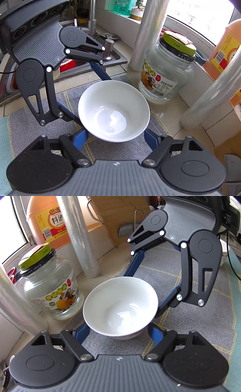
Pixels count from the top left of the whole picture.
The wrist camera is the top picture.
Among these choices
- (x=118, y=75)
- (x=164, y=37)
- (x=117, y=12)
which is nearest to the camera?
(x=164, y=37)

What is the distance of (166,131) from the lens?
20.8 cm

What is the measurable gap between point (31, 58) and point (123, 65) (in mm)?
259

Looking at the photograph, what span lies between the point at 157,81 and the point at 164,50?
0.06 meters

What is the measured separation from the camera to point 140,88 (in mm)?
269

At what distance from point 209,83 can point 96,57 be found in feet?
0.82

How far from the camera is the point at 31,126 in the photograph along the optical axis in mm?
167

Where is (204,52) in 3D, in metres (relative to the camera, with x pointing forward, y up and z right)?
(0.252, 0.163, 0.284)

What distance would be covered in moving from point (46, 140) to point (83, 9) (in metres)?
0.77

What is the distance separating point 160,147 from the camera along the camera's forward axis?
7.4 cm

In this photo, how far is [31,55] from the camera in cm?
10.2

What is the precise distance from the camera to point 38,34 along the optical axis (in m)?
0.10

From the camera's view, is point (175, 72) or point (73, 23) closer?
point (175, 72)

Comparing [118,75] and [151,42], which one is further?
[118,75]

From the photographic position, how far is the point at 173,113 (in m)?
0.24

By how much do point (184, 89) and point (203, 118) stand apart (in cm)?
10.8

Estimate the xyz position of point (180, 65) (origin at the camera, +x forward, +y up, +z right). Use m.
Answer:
(0.175, 0.069, 0.118)

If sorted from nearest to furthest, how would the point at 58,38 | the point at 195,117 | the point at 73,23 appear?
the point at 58,38 < the point at 195,117 < the point at 73,23

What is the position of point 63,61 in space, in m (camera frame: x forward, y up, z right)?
(0.271, 0.114, -0.146)

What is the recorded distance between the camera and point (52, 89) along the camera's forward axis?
0.410 feet

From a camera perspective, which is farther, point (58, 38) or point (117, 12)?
point (117, 12)

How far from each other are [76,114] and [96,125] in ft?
0.20

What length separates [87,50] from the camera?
0.17 metres
